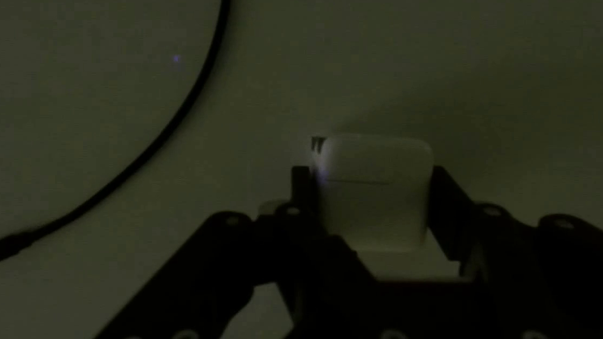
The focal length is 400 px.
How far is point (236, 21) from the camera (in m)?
0.166
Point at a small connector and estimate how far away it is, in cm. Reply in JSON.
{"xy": [1, 250], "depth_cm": 16.4}
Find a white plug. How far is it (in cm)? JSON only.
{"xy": [376, 161], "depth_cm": 14.2}
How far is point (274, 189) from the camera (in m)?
0.184
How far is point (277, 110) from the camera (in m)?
0.177
